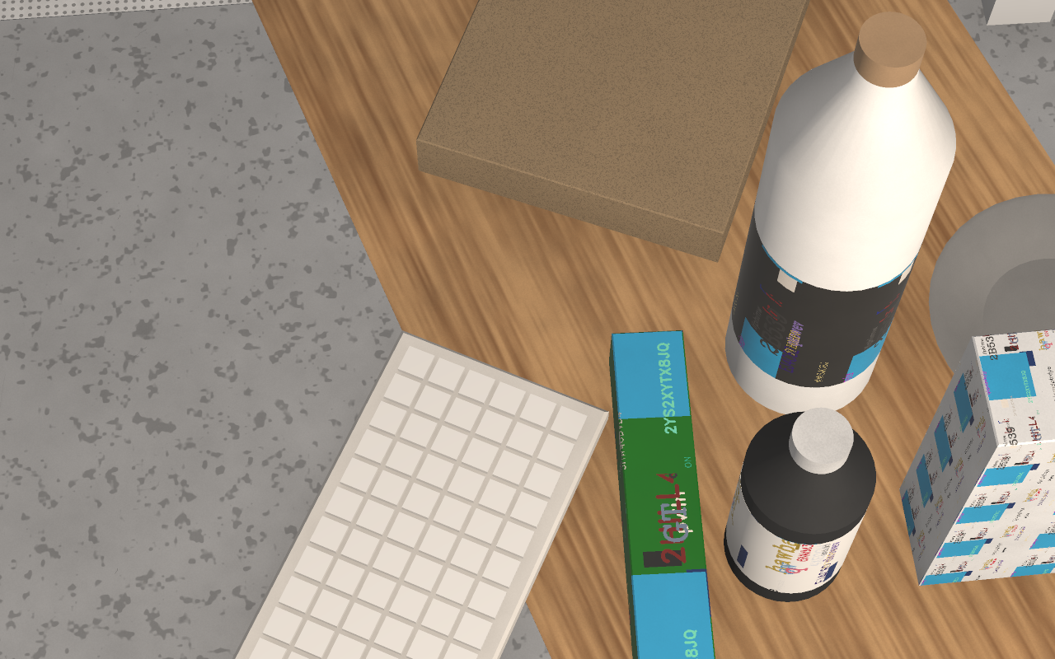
Q1. What depth does the camera see the bottle located at 798,504 at in meters? Answer in a sentence.
A1. The distance from the camera to the bottle located at 798,504 is 0.965 metres.

Q2. If you stretched a string from the bottle located at 798,504 straight to pixel 215,643, how long would it be in meters? Answer in a sentence.
A2. The segment joining the bottle located at 798,504 and pixel 215,643 has a length of 0.328 metres.

Q3. does pixel 128,278 sit further than 3 metres away from the lens
A3. no

Q4. Depth estimate for pixel 757,417, please. [meters] Answer in a sentence.
A4. As far as I can tell, pixel 757,417 is 1.117 metres from the camera.

Q5. In this picture, how far from the camera is pixel 215,643 in meters? Answer in a sentence.
A5. Pixel 215,643 is at a depth of 1.055 metres.

Q6. How far away does pixel 443,362 sit from the point where this was shot in meters? Answer in a sentence.
A6. From the lens, pixel 443,362 is about 1.112 metres away.

Q7. What is the distance between the camera and pixel 291,466 in meters? Answer in a sentence.
A7. The depth of pixel 291,466 is 1.102 metres.

